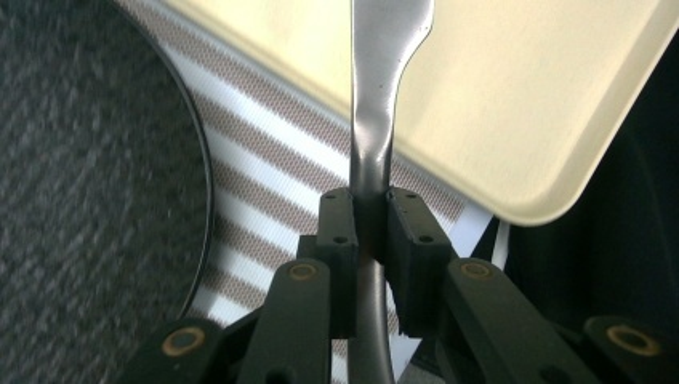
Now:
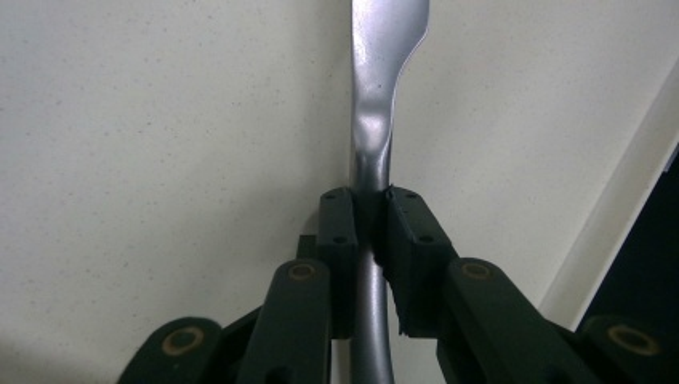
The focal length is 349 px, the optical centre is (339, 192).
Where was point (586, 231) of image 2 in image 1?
[659, 28]
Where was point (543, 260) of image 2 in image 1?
[618, 52]
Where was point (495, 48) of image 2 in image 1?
out of view
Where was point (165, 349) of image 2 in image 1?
on the gripper
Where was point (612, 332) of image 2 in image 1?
on the gripper
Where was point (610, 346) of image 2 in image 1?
on the gripper
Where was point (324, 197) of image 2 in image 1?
on the gripper
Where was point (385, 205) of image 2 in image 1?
on the gripper
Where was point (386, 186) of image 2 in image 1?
on the gripper
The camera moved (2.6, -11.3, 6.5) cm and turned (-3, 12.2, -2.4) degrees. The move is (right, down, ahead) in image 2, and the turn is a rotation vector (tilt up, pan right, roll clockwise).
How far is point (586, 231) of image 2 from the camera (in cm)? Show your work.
Match in image 1: (659, 28)
Lens distortion: small
With the camera's turn undone = (659, 28) rotated by (3, -12.2, 2.4) degrees = (554, 42)
Disparity in y = 42 - 231 = -189 px
Pixels from centre = 42 - 192 = -150 px
Depth = (focal length · move down - pixels from centre · move ahead) / disparity = (349 · (-11.3) - (-150) · 6.5) / (-189) = (-3943.7 - (-975)) / (-189) = -2968.7 / (-189) = 15.7 cm
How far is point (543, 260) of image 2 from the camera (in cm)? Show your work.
Match in image 1: (618, 52)
Lens distortion: small
With the camera's turn undone = (618, 52) rotated by (3, -12.2, 2.4) degrees = (522, 59)
Disparity in y = 59 - 260 = -201 px
Pixels from centre = 59 - 192 = -133 px
Depth = (focal length · move down - pixels from centre · move ahead) / disparity = (349 · (-11.3) - (-133) · 6.5) / (-201) = (-3943.7 - (-864.5)) / (-201) = -3079.2 / (-201) = 15.3 cm
